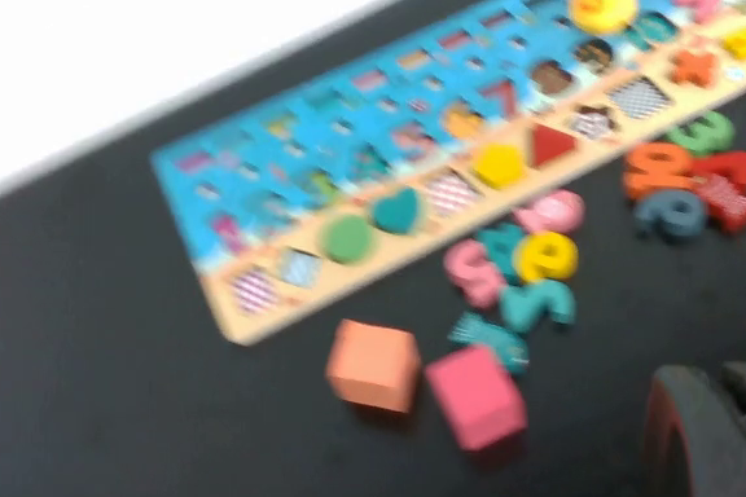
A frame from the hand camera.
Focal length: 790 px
[request] If the length of the orange cube near 372,370 is found by multiplying the length of the board near 257,183 by some factor, would a factor bigger than 1 be wrong?
[reply] Yes
[request] To keep a napkin apart from the board near 257,183, which side of the photo, left or right, should it be placed on?
[reply] Right
[request] To put the board near 257,183 at the image centre by turning the camera, should the camera turn right or left?
[reply] Left
[request] If both were equally far from the lens, would the orange cube near 372,370 block more of the view behind it than the board near 257,183?
[reply] No
